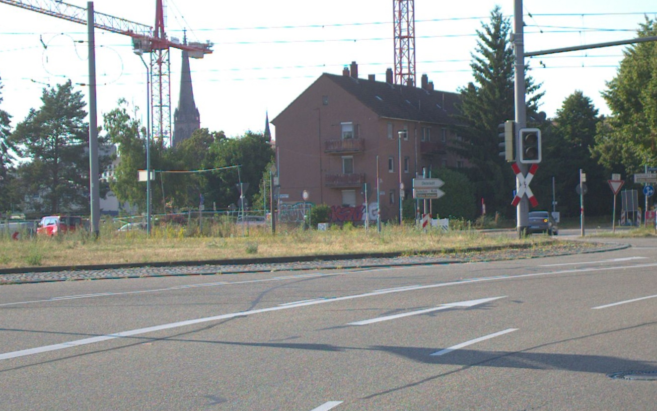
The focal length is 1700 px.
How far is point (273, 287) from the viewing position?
88.6ft

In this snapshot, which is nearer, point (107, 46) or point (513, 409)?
point (513, 409)

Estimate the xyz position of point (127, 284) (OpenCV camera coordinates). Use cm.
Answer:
(-334, 130, 2830)

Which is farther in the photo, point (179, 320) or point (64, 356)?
point (179, 320)

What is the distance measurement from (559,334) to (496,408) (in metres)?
6.46

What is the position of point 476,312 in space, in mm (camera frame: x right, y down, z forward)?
(1901, 1361, 21810)

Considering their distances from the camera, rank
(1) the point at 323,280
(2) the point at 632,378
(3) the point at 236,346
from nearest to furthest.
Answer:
(2) the point at 632,378 < (3) the point at 236,346 < (1) the point at 323,280

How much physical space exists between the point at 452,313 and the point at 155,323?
12.4 ft

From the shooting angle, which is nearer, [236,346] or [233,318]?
[236,346]

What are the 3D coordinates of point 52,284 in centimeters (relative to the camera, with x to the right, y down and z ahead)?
(-464, 131, 2865)

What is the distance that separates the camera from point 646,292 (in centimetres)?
2451

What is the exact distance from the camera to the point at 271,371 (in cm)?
1509

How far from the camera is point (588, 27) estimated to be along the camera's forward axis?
48264mm

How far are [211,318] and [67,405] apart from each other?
821 cm

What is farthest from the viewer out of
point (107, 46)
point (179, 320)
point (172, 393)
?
point (107, 46)

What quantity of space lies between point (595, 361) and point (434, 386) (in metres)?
2.40

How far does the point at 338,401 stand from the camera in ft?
42.4

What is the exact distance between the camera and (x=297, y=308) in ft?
74.8

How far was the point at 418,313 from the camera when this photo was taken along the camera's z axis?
21.5 m

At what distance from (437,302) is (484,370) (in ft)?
27.6

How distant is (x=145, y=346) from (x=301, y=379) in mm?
3637

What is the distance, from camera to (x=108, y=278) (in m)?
30.0

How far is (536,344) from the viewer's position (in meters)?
17.5
